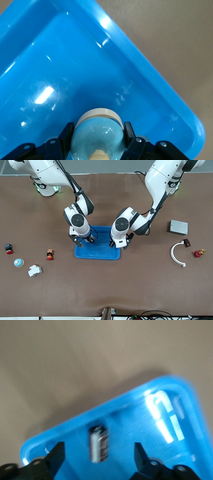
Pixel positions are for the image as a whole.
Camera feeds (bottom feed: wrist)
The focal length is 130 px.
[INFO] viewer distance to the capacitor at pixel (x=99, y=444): 20 cm
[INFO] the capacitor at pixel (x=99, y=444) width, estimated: 3 cm
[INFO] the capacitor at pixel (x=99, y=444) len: 6 cm
